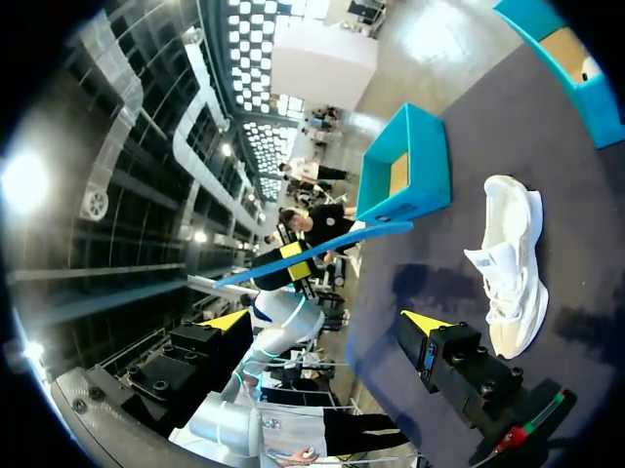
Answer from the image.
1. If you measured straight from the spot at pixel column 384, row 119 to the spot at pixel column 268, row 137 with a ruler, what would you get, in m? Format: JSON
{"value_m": 5.244}
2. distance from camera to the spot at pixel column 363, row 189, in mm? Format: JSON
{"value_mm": 800}
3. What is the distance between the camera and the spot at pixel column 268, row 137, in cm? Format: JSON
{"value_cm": 689.5}
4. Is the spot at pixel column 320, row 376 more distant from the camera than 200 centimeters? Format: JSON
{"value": true}
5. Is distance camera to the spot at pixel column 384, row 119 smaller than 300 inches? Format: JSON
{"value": true}
